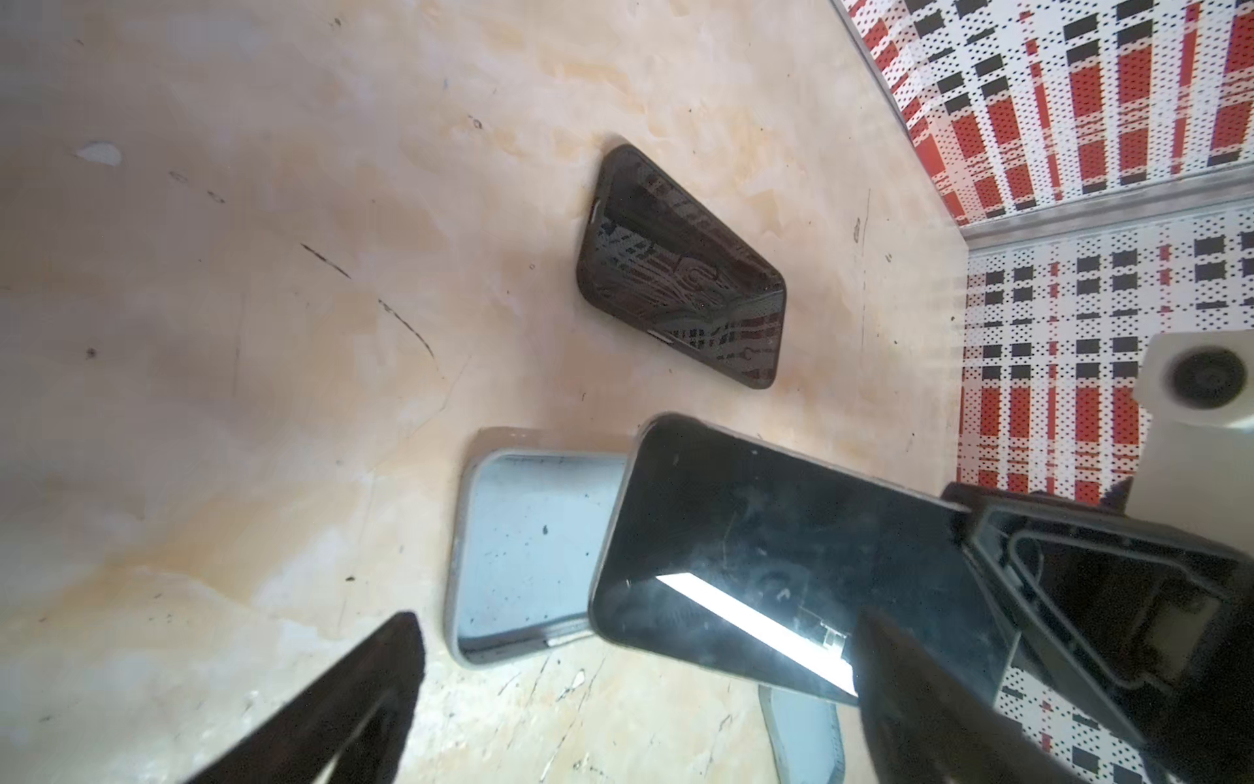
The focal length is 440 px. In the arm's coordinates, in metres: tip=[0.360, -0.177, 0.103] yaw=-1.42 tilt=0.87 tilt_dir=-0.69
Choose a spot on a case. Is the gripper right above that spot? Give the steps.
Case: pixel (530, 556)
Spot straight below the gripper: (466, 551)
Gap right in the image ≈ 0.026 m
Gap up in the image ≈ -0.007 m
Image right, in the arm's axes = (cos(yaw), sin(yaw)) = (cos(-1.42), sin(-1.42)) = (0.150, -0.989)
Image up, in the arm's axes = (-sin(yaw), cos(yaw)) = (0.989, 0.150)
Move = gap right * image right + gap up * image up = 0.026 * (0.150, -0.989) + (-0.007) * (0.989, 0.150) = (-0.003, -0.027) m
New position = tip + move = (0.360, -0.177) + (-0.003, -0.027) = (0.357, -0.204) m
Distance to move = sqrt((-0.003)^2 + (-0.027)^2) = 0.027 m
Lined up (within 0.02 m)? 0.027 >= 0.02, so no
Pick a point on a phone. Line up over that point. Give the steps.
Phone: pixel (781, 564)
Spot straight below the gripper: (466, 551)
Gap right in the image ≈ 0.061 m
Gap up in the image ≈ 0.003 m
Image right, in the arm's axes = (cos(yaw), sin(yaw)) = (cos(-1.42), sin(-1.42)) = (0.150, -0.989)
Image up, in the arm's axes = (-sin(yaw), cos(yaw)) = (0.989, 0.150)
Move = gap right * image right + gap up * image up = 0.061 * (0.150, -0.989) + 0.003 * (0.989, 0.150) = (0.012, -0.060) m
New position = tip + move = (0.360, -0.177) + (0.012, -0.060) = (0.372, -0.237) m
Distance to move = sqrt(0.012^2 + (-0.060)^2) = 0.061 m
Lined up before the move (within 0.02 m)? 0.061 >= 0.02, so no
